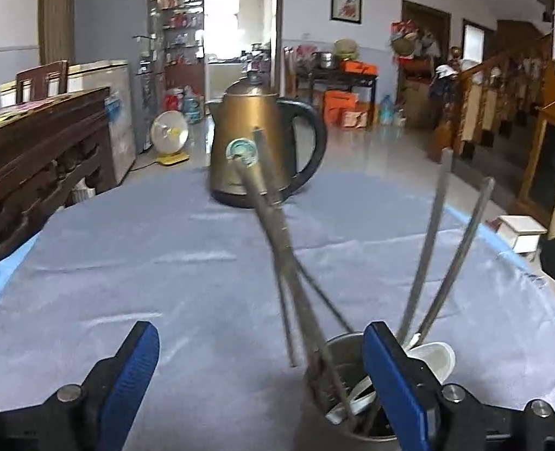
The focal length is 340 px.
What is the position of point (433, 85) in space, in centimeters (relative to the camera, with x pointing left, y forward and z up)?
(-150.4, 275.6, 134.7)

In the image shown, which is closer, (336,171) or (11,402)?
(11,402)

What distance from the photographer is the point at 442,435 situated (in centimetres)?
6.1

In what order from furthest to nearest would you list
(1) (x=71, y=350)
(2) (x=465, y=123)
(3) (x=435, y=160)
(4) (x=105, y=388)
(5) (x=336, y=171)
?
(3) (x=435, y=160) → (2) (x=465, y=123) → (5) (x=336, y=171) → (1) (x=71, y=350) → (4) (x=105, y=388)

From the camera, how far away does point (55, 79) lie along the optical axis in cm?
107.5

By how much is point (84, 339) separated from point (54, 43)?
274.3 centimetres

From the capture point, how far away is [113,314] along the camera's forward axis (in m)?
0.336

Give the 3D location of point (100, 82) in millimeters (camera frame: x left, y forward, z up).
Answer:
(1033, 1645, 861)

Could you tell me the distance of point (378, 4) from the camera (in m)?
3.990

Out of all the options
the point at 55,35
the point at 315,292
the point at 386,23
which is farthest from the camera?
the point at 386,23

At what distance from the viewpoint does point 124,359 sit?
82 millimetres

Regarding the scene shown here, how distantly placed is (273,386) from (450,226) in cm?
46.0

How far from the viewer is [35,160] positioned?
0.498m

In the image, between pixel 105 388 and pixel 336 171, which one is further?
pixel 336 171

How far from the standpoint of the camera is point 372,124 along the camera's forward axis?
14.727 ft

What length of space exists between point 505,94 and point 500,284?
3.435 metres

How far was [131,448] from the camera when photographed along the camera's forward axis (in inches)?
8.04

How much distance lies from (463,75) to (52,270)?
3.377 metres

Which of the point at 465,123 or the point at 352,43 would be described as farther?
the point at 352,43

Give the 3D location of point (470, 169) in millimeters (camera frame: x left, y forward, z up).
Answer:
(-1759, 2652, 519)

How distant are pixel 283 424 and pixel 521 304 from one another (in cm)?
37.7

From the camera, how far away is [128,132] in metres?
2.426

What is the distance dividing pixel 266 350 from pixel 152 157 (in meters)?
2.782
